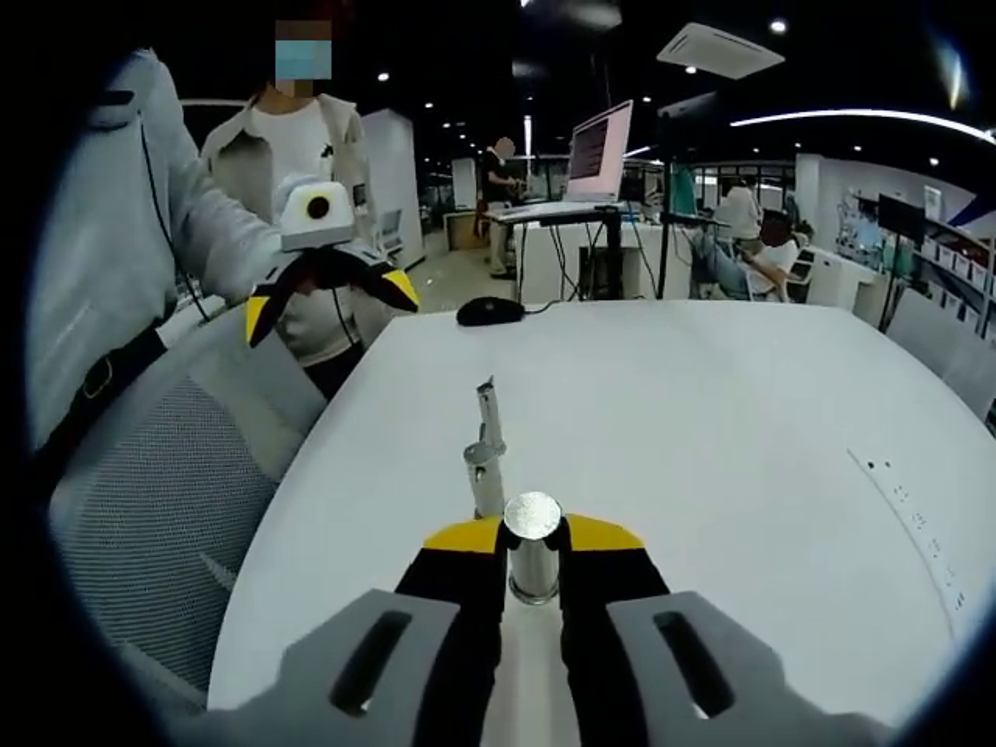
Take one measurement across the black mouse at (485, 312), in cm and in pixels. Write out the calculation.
True span ~ 10.7 cm
Endpoints: (458, 312), (525, 312)
Apparent span = 525 - 458 = 67 px
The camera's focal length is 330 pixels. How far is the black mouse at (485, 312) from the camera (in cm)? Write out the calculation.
Depth = focal length * true span / apparent span = 330 * 10.7 / 67 = 52.7 cm
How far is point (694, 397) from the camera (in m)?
0.320
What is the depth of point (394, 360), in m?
0.435
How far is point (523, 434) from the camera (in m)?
0.291
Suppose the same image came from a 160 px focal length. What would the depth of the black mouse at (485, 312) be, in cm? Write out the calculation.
Depth = focal length * true span / apparent span = 160 * 10.7 / 67 = 25.6 cm
